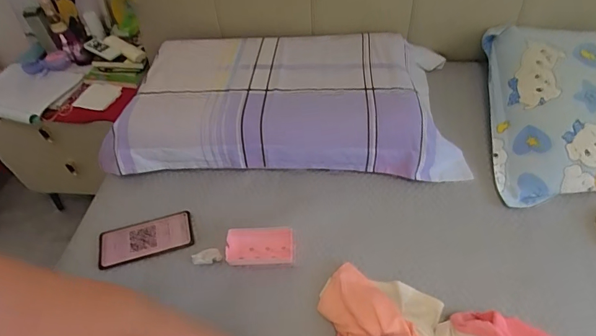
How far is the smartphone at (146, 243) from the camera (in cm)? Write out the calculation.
Edges: (98, 252), (192, 227)
True size parallel to the image plane ≈ 16.7 cm
Size in the image = √((192 − 98)² + (252 − 227)²) = 97 px
Focal length ≈ 400 px
Distance from the camera = focal length × true size / size in the image = 400 × 16.7 / 97 = 68.9 cm
